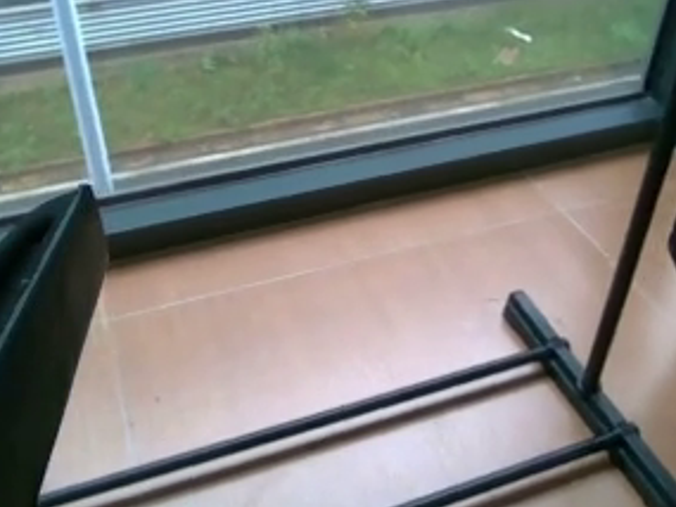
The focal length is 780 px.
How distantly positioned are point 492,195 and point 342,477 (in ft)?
1.986

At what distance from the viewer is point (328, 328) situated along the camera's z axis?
1.033 metres

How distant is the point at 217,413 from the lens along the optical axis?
0.923 m

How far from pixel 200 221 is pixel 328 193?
0.204 m

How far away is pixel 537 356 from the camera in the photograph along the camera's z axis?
0.978 meters

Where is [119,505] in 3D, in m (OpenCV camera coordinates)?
(-0.233, 0.269, 0.830)

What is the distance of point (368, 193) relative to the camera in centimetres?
123.7

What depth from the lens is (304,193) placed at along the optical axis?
1.195 m

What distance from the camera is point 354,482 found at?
0.856 meters

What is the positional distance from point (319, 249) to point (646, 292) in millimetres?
482

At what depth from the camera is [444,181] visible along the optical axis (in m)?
1.275

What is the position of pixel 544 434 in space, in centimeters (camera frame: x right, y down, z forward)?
(24.0, 21.1, 90.6)

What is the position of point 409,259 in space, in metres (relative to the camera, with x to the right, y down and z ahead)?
(0.104, 0.007, 1.142)

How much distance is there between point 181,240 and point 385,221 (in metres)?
0.319

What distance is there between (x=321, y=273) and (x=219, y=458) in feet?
1.106

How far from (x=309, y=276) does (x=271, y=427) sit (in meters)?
0.283

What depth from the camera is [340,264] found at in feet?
3.725

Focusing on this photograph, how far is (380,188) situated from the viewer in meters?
1.238

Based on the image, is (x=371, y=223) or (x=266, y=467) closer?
(x=266, y=467)

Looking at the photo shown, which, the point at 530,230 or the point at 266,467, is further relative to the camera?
the point at 530,230
